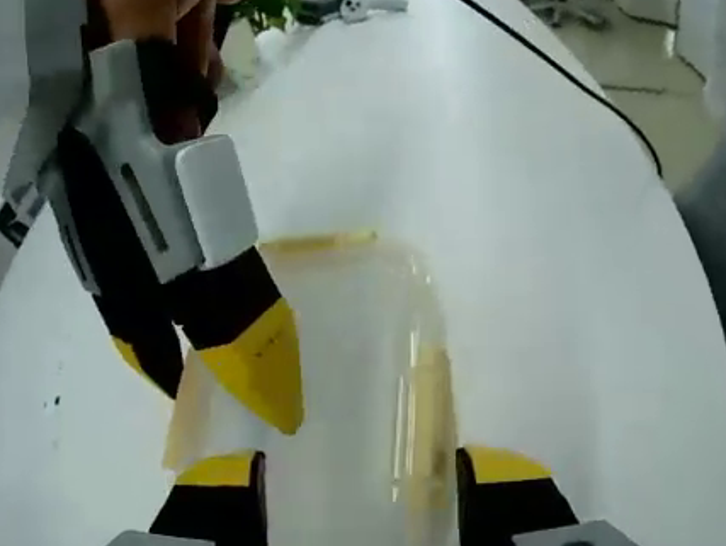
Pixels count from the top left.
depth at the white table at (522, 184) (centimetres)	25.3
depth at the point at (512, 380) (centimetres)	18.1
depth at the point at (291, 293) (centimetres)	25.7
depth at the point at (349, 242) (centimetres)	26.7
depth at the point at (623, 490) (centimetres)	12.6
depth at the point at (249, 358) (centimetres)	9.9
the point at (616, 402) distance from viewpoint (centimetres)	15.3
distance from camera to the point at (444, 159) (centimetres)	29.0
